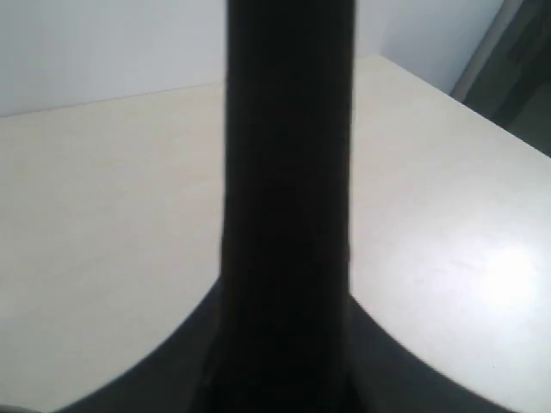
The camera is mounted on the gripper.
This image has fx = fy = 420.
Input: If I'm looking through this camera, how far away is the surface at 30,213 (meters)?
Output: 0.335 m.
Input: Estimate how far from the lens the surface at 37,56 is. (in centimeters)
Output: 38.6 cm.
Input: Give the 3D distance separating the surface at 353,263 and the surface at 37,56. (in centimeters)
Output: 34.3 cm.
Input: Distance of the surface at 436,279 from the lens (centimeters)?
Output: 40.7 cm.
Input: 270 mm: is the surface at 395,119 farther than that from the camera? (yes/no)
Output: Yes.
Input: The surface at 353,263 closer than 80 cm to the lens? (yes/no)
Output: Yes.
